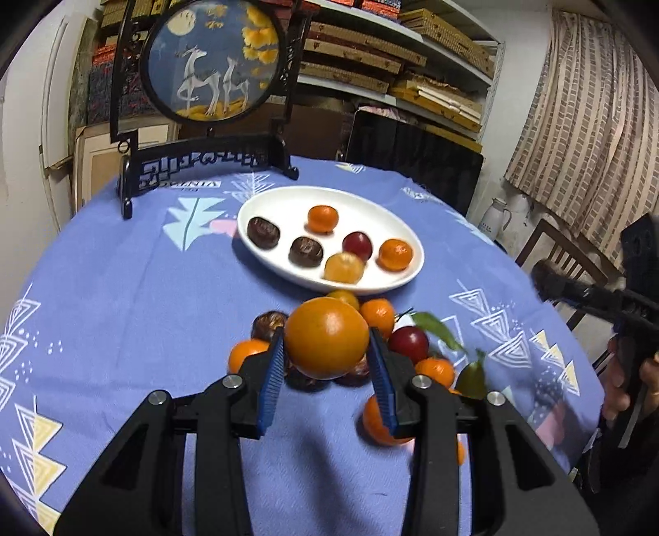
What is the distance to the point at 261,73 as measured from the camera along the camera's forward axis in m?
0.404

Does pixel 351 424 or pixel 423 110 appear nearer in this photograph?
pixel 351 424

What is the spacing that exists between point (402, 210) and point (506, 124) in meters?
1.545

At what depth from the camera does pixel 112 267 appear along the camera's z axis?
224mm

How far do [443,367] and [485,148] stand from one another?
6.191 ft

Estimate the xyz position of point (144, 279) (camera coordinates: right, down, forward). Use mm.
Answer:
(-205, 12, 227)

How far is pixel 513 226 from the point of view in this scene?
1.305 metres

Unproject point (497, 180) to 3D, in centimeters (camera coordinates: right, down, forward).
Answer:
(115.3, -60.2, 139.0)

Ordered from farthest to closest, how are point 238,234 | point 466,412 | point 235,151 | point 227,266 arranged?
point 235,151 → point 238,234 → point 227,266 → point 466,412

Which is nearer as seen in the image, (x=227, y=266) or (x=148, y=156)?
(x=227, y=266)

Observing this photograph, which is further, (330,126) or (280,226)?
(330,126)

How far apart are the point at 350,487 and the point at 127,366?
19.6 cm

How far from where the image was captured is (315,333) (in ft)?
0.320

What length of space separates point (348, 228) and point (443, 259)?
0.577ft

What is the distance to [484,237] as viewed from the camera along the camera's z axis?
53.3cm

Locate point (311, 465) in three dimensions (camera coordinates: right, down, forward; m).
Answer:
(-0.012, 0.135, 0.135)

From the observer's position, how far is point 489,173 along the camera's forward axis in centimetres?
144.5

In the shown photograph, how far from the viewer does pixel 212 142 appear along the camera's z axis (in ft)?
1.412

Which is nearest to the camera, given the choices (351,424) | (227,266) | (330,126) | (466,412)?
(466,412)

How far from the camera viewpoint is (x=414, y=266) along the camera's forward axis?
316 millimetres

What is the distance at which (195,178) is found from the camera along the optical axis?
1.497 feet

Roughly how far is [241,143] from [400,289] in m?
0.447

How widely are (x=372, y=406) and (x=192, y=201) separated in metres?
0.408
